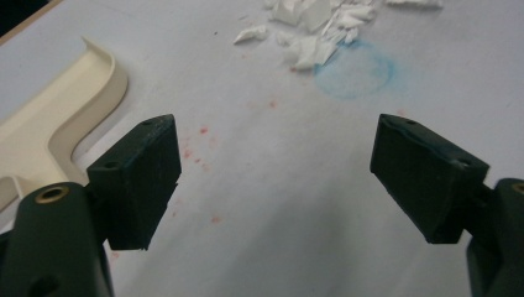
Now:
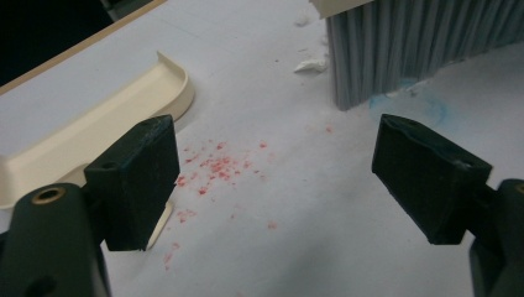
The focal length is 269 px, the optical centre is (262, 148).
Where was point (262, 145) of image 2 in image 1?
[203, 130]
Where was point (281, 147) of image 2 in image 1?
[222, 130]
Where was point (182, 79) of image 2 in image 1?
[109, 66]
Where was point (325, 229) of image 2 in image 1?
[272, 215]
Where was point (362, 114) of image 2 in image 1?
[307, 82]
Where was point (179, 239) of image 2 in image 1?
hidden
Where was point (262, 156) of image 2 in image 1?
[203, 142]
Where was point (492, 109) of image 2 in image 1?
[440, 61]
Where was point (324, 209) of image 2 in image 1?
[270, 194]
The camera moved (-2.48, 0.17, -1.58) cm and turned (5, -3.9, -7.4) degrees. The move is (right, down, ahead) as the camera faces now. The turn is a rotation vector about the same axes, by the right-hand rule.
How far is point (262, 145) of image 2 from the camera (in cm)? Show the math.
Same point in image 1: (203, 130)
Lens distortion: small
Without the rotation = (203, 130) rotated by (-5, 3.9, 7.4) degrees = (223, 147)
Disparity in x = 223 - 262 = -39 px
Pixels from centre = 223 - 262 = -39 px
Depth = (focal length × move right - pixels from centre × move ahead) / disparity = (269 × (-2.48) - (-39) × (-1.58)) / (-39) = (-667.12 - 61.62) / (-39) = -728.74 / (-39) = 18.7 cm
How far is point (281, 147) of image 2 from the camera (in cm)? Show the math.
Same point in image 1: (222, 130)
Lens distortion: small
Without the rotation = (222, 130) rotated by (-5, 3.9, 7.4) degrees = (242, 150)
Disparity in x = 242 - 281 = -39 px
Pixels from centre = 242 - 262 = -20 px
Depth = (focal length × move right - pixels from centre × move ahead) / disparity = (269 × (-2.48) - (-20) × (-1.58)) / (-39) = (-667.12 - 31.6) / (-39) = -698.72 / (-39) = 17.9 cm
